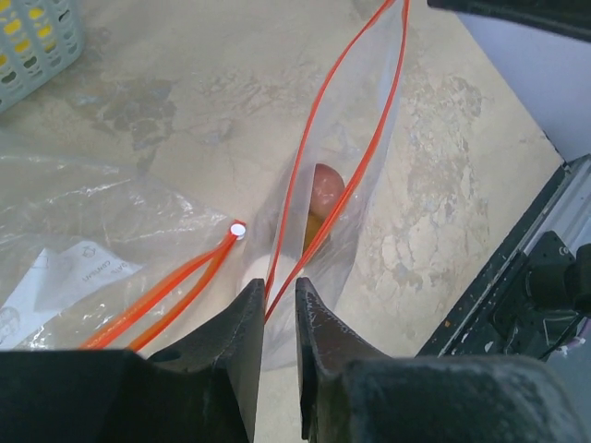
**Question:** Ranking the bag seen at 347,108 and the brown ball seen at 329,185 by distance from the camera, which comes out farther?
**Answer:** I think the bag.

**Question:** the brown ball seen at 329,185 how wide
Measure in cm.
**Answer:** roughly 3.2 centimeters

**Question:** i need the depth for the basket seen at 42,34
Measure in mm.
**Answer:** I'd say 297 millimeters.

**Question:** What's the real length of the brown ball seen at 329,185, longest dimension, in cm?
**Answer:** around 5.8 centimeters

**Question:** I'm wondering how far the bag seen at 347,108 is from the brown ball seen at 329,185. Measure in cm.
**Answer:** Just about 14.5 centimeters.

